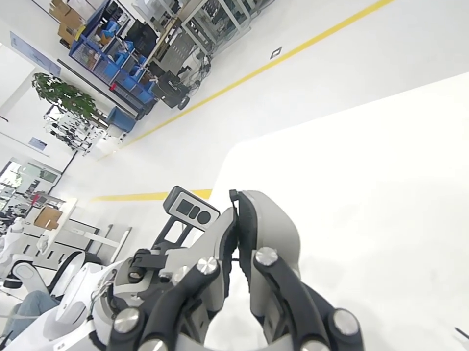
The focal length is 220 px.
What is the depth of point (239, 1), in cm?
315.0
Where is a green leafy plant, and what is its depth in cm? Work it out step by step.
Pixel: (50, 88)
Edge pixels: (61, 109), (73, 85)
Span in the image = √((73 − 61)² + (109 − 85)²) = 27 px
True span ≈ 56.0 cm
Depth = focal length × true span / span in the image = 220 × 56.0 / 27 = 456.3 cm
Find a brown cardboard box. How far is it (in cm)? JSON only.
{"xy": [48, 219], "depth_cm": 236.9}
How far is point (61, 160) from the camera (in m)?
5.530
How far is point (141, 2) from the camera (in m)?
3.353
